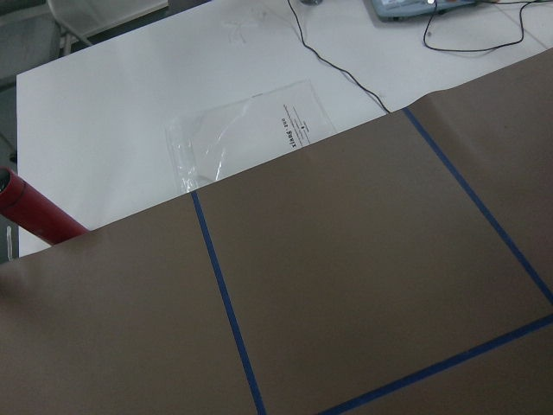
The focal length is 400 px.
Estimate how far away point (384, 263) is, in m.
0.577
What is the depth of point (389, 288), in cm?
55.8
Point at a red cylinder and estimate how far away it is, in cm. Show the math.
Position in the image: (34, 215)
Edge pixels: (22, 227), (45, 197)
Apparent span = √((45 − 22)² + (227 − 197)²) = 38 px
Real span ≈ 6.1 cm
Distance from the camera = focal length × real span ÷ apparent span = 400 × 6.1 ÷ 38 = 64.2 cm
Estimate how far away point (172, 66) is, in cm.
102.5
